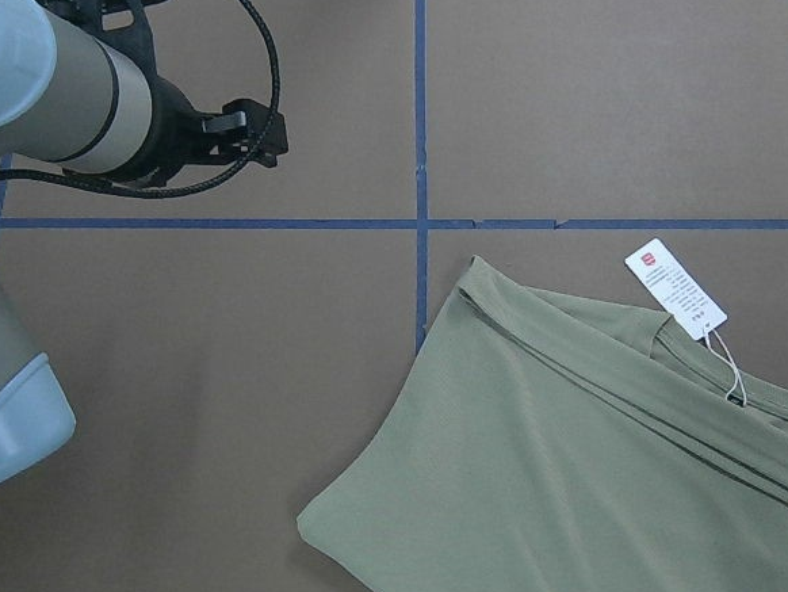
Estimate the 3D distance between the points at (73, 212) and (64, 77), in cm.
46.2
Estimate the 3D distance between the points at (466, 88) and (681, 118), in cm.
21.7
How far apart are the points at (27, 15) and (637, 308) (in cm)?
57.3
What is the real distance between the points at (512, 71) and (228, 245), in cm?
33.9
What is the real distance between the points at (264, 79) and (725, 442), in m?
0.57
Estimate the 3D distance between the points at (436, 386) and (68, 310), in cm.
34.5
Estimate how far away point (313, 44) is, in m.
0.97
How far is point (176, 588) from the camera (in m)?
0.78
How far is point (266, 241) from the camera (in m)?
0.89
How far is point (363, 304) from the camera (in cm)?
86.5
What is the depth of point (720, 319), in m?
0.87
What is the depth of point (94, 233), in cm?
89.1
